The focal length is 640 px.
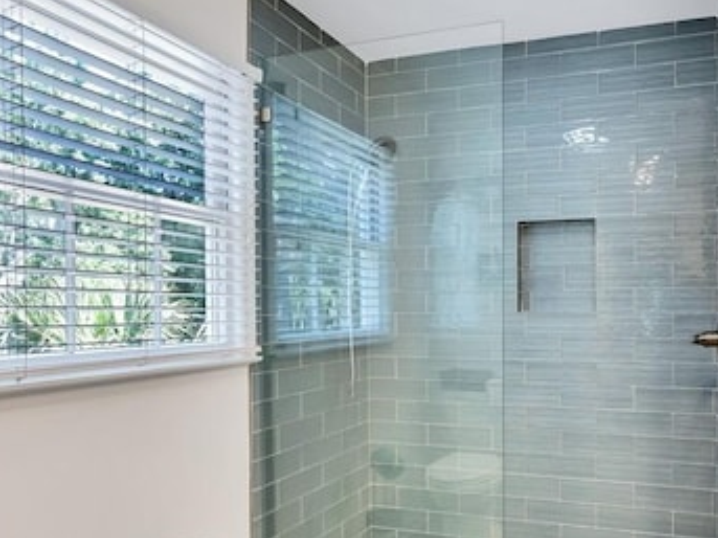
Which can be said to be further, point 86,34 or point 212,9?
point 212,9

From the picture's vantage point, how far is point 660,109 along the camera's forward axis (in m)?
2.67

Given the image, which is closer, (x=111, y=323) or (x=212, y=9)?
(x=111, y=323)

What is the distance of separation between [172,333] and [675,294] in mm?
1994

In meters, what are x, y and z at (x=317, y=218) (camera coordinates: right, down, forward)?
(-0.15, -0.20, 2.71)

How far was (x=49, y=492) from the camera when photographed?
169cm

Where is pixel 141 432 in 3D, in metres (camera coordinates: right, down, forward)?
(-0.62, 0.48, 1.96)

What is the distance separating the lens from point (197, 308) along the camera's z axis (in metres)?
2.24

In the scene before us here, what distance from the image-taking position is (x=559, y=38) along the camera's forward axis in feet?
9.53

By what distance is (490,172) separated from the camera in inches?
97.8

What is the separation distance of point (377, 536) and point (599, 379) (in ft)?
3.92

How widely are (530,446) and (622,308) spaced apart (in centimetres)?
77

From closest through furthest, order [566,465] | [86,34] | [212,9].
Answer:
[86,34], [212,9], [566,465]

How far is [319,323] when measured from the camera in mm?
2714

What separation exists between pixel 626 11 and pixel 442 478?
6.80 ft

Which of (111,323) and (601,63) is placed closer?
(111,323)

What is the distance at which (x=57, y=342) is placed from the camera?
1.78 metres

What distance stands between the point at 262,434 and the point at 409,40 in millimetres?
1676

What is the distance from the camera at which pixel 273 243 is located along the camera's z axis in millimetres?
2582

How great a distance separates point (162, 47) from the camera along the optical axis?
214 centimetres

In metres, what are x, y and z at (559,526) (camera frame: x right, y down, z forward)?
(0.93, 1.19, 2.77)

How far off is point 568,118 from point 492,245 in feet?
2.72

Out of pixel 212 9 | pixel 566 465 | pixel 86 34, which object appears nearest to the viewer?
pixel 86 34
